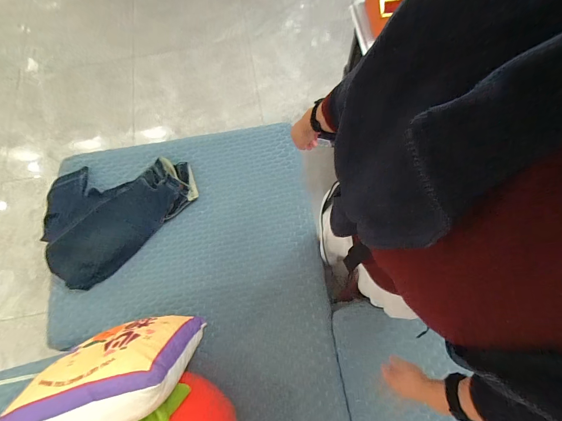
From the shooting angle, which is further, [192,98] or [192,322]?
[192,98]

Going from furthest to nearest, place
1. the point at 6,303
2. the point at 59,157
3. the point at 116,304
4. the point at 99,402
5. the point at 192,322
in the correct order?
the point at 59,157
the point at 6,303
the point at 116,304
the point at 192,322
the point at 99,402

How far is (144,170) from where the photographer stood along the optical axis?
43.68 inches

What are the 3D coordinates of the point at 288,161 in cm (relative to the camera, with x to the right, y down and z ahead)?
(2.9, -19.3, 110.1)

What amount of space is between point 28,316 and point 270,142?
1.43 meters

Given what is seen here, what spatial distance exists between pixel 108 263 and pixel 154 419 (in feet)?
1.77

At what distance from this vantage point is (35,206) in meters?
1.61

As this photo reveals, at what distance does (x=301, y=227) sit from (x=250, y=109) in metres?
0.93

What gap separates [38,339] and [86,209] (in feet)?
2.67

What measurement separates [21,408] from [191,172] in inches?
30.93

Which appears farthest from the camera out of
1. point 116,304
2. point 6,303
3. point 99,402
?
point 6,303

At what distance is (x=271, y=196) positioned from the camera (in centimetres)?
106.1

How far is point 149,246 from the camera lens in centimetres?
102.8

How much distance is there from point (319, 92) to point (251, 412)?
5.369 feet

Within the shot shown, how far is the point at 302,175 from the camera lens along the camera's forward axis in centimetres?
108.5

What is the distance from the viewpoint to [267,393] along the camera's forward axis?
878 millimetres

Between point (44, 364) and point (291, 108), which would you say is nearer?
point (44, 364)

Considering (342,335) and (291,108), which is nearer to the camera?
(342,335)

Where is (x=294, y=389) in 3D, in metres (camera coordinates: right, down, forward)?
(0.041, 0.567, 0.884)

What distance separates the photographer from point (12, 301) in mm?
1425

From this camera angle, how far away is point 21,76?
5.899 feet

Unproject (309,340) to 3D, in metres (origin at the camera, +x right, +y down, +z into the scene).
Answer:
(0.094, 0.427, 0.914)

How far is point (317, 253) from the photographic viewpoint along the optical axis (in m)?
0.99
